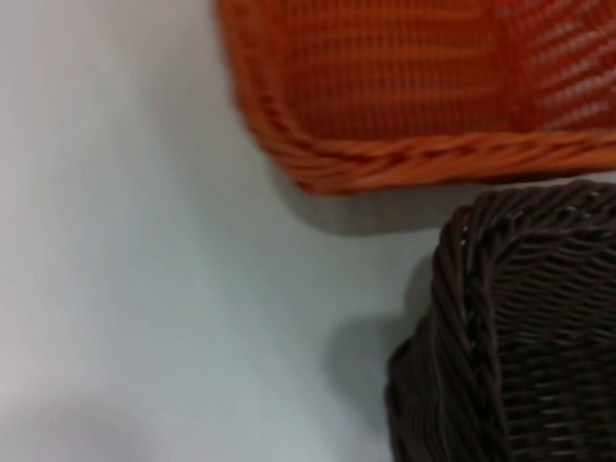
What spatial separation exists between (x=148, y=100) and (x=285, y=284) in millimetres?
107

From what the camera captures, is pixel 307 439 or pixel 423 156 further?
pixel 307 439

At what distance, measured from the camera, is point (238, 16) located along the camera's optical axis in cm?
20.3

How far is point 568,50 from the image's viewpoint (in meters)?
0.300

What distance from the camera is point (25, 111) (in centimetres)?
25.8

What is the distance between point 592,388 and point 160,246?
0.705 feet

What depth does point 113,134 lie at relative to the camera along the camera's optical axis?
0.265m

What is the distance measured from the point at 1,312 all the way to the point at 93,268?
3.8 centimetres

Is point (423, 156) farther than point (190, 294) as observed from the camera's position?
No

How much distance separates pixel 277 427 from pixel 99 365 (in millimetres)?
78

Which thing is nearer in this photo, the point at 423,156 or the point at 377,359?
the point at 423,156

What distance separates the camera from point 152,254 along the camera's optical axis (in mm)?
256

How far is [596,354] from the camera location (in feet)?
0.948

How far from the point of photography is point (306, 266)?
0.272m

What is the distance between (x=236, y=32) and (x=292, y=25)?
99mm

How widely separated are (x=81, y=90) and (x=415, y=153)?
161mm

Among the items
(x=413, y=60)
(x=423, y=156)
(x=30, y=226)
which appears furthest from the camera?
(x=413, y=60)

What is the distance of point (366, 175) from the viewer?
0.190 meters

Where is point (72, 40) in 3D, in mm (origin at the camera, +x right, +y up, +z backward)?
(-112, 88, -272)

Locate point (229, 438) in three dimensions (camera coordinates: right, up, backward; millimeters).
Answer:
(-35, -86, -245)

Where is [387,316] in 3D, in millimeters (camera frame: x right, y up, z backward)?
(34, -40, -276)

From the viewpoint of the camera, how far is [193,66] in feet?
0.932

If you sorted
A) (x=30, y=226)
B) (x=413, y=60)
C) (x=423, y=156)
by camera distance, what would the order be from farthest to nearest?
(x=413, y=60) → (x=30, y=226) → (x=423, y=156)
